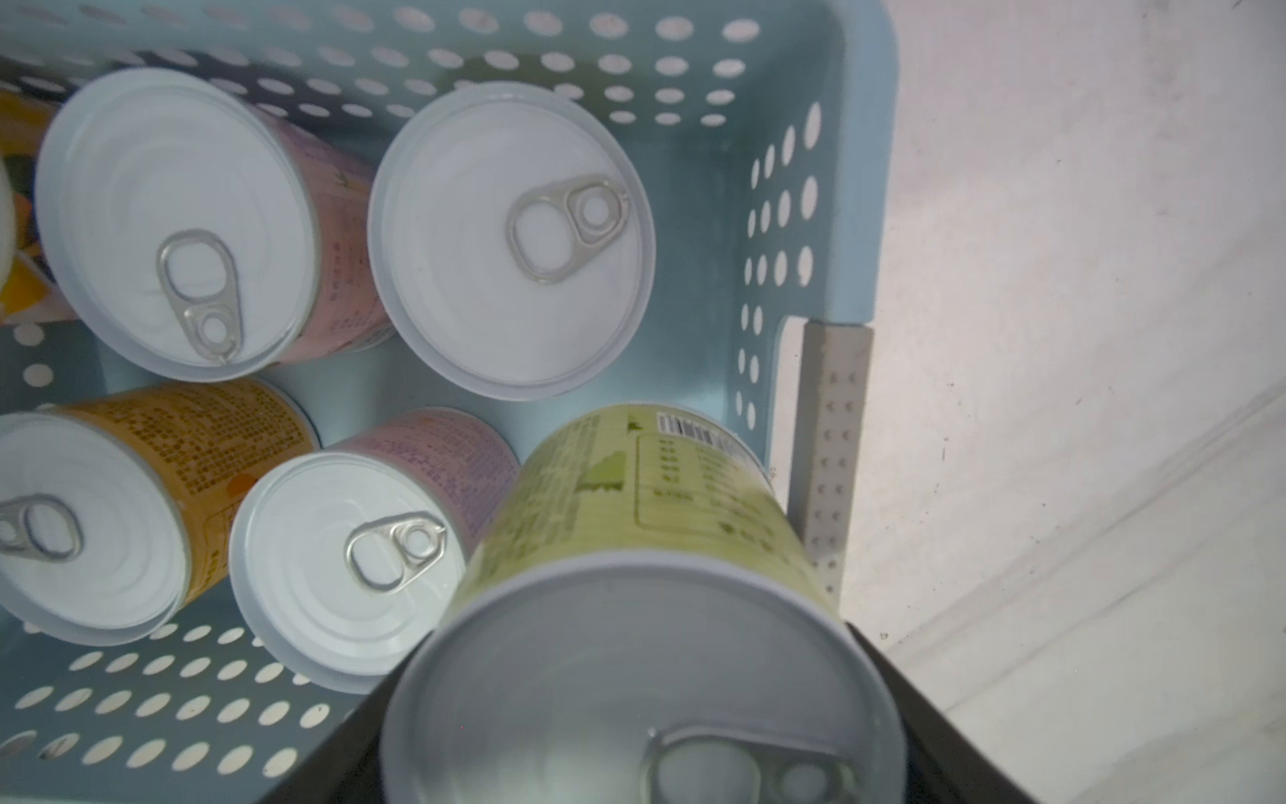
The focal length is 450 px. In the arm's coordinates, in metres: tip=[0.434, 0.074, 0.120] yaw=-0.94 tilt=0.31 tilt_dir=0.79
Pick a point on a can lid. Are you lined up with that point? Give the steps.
Can lid: at (511, 213)
Where the gripper would land: (638, 650)
Gap right in the picture ≈ -0.036 m
Gap up in the picture ≈ 0.090 m
Picture right, in the arm's axes = (cos(yaw), sin(yaw)) = (cos(-0.94), sin(-0.94)) = (0.590, -0.808)
Picture up, in the arm's axes = (-sin(yaw), cos(yaw)) = (0.808, 0.590)
Move = gap right × picture right + gap up × picture up = -0.036 × (0.590, -0.808) + 0.090 × (0.808, 0.590) = (0.051, 0.082) m
Goal = tip + move = (0.434, 0.074) + (0.051, 0.082) = (0.485, 0.156) m
Distance to move = √(0.051² + 0.082²) = 0.097 m
Lined up (within 0.02 m)? 0.097 ≥ 0.02, so no
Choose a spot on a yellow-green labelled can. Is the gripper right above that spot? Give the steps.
Yellow-green labelled can: at (640, 478)
Where the gripper would land: (638, 650)
Gap right in the picture ≈ 0.000 m
Gap up in the picture ≈ 0.039 m
Picture right, in the arm's axes = (cos(yaw), sin(yaw)) = (cos(-0.94), sin(-0.94)) = (0.590, -0.808)
Picture up, in the arm's axes = (-sin(yaw), cos(yaw)) = (0.808, 0.590)
Move = gap right × picture right + gap up × picture up = 0.000 × (0.590, -0.808) + 0.039 × (0.808, 0.590) = (0.032, 0.023) m
Goal = tip + move = (0.434, 0.074) + (0.032, 0.023) = (0.466, 0.097) m
Distance to move = √(0.032² + 0.023²) = 0.039 m
Lined up (within 0.02 m)? 0.039 ≥ 0.02, so no
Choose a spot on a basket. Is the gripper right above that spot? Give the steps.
Basket: at (743, 96)
Where the gripper would land: (638, 650)
Gap right in the picture ≈ 0.026 m
Gap up in the picture ≈ 0.124 m
Picture right, in the arm's axes = (cos(yaw), sin(yaw)) = (cos(-0.94), sin(-0.94)) = (0.590, -0.808)
Picture up, in the arm's axes = (-sin(yaw), cos(yaw)) = (0.808, 0.590)
Move = gap right × picture right + gap up × picture up = 0.026 × (0.590, -0.808) + 0.124 × (0.808, 0.590) = (0.116, 0.052) m
Goal = tip + move = (0.434, 0.074) + (0.116, 0.052) = (0.550, 0.126) m
Distance to move = √(0.116² + 0.052²) = 0.127 m
Lined up (within 0.02 m)? 0.127 ≥ 0.02, so no
